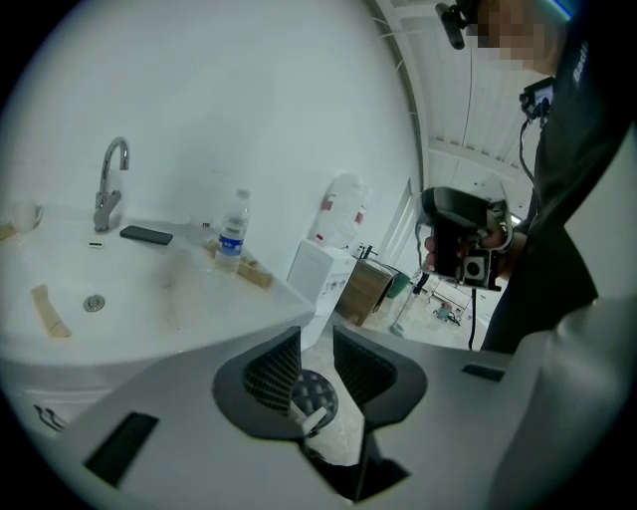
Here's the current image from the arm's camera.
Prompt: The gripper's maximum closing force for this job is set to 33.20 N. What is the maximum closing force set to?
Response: 33.20 N

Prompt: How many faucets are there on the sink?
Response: There is one faucet on the sink.

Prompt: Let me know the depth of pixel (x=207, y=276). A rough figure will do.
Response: 328 mm

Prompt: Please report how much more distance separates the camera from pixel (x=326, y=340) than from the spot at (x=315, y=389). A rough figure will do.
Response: 691 mm

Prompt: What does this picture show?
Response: A fisheye view over a gripper's black jaws shows a white sink with a few items on it, and a person in dark clothing holding a device on the right.

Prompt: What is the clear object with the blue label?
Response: A plastic bottle

